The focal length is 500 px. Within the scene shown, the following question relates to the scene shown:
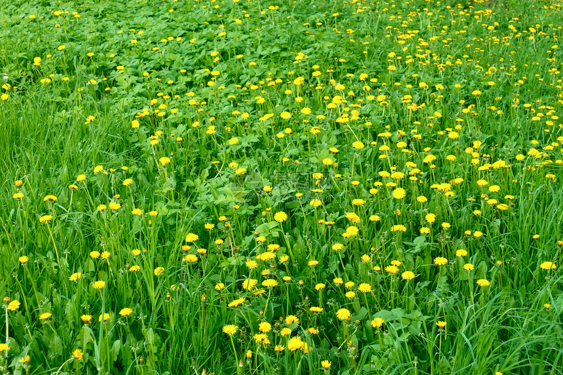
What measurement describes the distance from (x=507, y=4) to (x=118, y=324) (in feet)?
27.3

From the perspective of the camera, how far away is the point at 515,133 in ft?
12.6

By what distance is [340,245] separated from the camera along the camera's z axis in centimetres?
247

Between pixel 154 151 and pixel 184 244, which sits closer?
pixel 184 244

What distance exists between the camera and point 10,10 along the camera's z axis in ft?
22.6

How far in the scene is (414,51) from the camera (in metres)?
5.37

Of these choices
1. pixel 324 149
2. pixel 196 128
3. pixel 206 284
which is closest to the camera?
pixel 206 284

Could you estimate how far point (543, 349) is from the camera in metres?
1.88

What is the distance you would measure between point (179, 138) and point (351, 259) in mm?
1622

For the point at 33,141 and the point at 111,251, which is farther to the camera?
the point at 33,141

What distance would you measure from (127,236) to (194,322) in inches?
26.3

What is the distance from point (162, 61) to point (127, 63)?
1.14 feet

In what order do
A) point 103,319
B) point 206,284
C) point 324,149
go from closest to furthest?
point 103,319 < point 206,284 < point 324,149

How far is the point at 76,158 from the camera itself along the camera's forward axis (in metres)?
3.42

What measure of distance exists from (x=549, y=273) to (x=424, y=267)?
22.4 inches

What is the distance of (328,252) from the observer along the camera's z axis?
262 cm

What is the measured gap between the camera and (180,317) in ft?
7.11

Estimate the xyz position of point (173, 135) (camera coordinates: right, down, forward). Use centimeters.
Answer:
(-82, -40, 377)

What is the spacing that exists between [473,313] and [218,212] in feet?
5.03

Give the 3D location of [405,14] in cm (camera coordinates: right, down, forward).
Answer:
(176, -247, 707)

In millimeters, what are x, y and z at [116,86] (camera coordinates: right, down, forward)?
(-1601, -987, 4836)

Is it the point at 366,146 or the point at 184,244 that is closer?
the point at 184,244

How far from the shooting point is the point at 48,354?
1981mm
